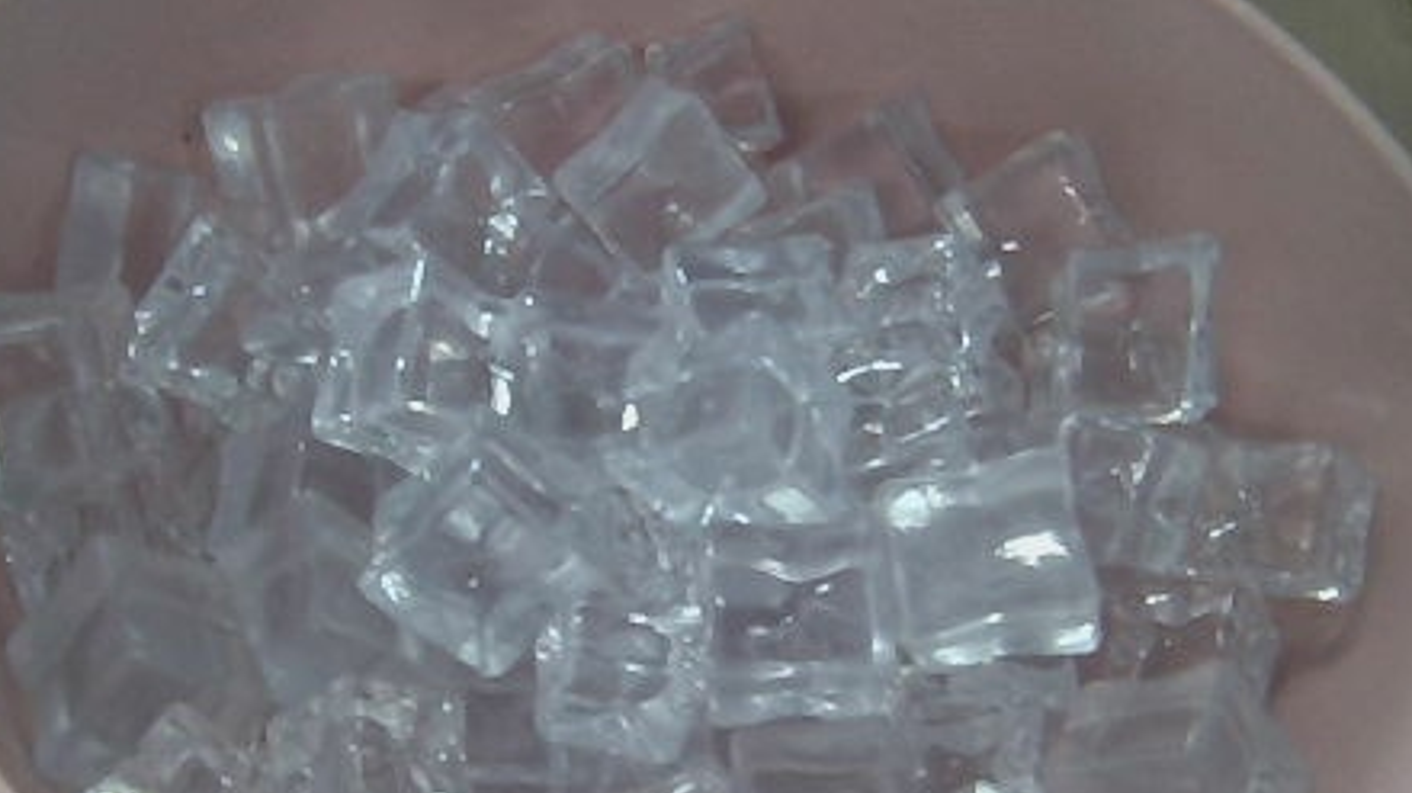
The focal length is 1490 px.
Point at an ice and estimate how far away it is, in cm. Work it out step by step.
Location: (1182, 788)
Edge pixels: (1047, 784), (1307, 771)
Size in pixels = √((1307 - 1047)² + (784 - 771)²) = 260 px
Physical size ≈ 3.2 cm
Distance from the camera = focal length · physical size / size in pixels = 1490 · 3.2 / 260 = 18.3 cm
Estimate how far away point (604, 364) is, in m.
0.204
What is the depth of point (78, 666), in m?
0.171
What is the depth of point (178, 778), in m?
0.167
